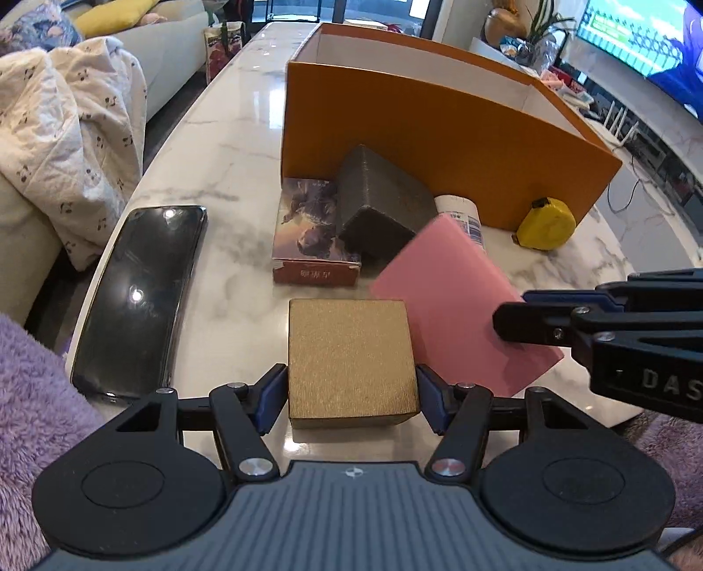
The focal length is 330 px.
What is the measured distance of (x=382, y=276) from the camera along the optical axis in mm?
202

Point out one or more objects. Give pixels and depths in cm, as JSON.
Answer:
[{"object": "gold box", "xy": [352, 360], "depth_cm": 14.0}, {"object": "yellow tape measure", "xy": [547, 224], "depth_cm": 25.4}, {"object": "dark grey box", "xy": [378, 207], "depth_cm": 19.0}, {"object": "black phone", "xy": [141, 299], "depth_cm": 18.5}, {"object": "picture-printed box", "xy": [310, 229], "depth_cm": 21.8}, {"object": "open orange box", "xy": [440, 132], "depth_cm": 21.5}]

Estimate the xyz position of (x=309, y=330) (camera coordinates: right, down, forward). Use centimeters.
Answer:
(-2.0, 1.7, 14.6)

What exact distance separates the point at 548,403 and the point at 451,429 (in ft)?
0.106

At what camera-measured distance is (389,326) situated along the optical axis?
0.152 meters

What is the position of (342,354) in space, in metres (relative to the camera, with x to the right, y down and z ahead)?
(-0.005, 0.027, 0.141)

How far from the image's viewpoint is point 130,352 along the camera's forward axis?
0.540ft

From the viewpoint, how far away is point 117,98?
20.97 inches

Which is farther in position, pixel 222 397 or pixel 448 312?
pixel 448 312

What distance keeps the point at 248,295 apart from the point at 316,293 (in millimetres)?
46

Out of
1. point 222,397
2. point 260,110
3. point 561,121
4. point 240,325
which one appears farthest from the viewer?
point 260,110

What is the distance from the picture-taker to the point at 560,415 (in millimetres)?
74

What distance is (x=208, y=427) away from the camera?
91 mm

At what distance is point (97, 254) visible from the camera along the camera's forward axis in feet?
2.016

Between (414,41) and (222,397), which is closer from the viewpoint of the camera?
(222,397)

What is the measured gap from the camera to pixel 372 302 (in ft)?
0.520

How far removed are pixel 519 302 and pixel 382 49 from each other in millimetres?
361

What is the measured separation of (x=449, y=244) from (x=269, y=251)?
0.423 ft
